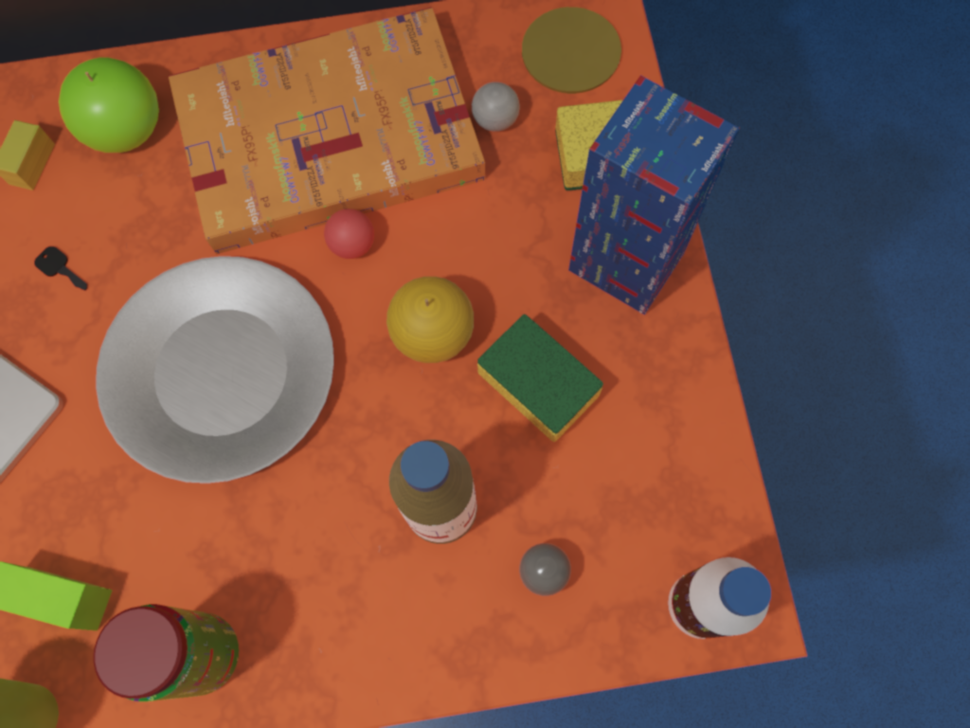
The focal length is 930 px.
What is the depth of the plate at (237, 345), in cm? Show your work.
Real size ≈ 19.5 cm
Edge pixels: (129, 455), (299, 284)
Size in pixels = √((299 − 129)² + (455 − 284)²) = 241 px
Depth = focal length × real size / size in pixels = 930 × 19.5 / 241 = 75.2 cm
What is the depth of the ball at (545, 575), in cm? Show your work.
Real size ≈ 3.8 cm
Edge pixels: (545, 543), (545, 595)
Size in pixels = 595 − 543 = 52 px
Depth = focal length × real size / size in pixels = 930 × 3.8 / 52 = 68.0 cm
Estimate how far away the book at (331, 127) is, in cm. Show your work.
Real size ≈ 24.7 cm
Edge pixels: (189, 165), (461, 93)
Size in pixels = √((461 − 189)² + (165 − 93)²) = 281 px
Depth = focal length × real size / size in pixels = 930 × 24.7 / 281 = 81.7 cm
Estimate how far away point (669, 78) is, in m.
1.845
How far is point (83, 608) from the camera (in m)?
0.691
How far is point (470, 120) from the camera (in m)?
0.821
